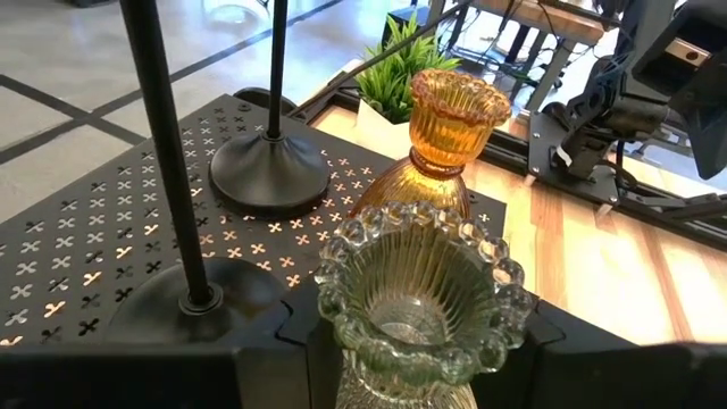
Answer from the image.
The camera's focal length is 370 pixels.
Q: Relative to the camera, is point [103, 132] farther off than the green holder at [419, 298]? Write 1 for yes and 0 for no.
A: 1
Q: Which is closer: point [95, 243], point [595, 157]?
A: point [95, 243]
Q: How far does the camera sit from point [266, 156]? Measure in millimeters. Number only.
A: 195
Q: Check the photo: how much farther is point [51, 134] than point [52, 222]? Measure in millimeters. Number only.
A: 1202
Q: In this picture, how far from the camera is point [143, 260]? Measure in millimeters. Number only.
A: 162
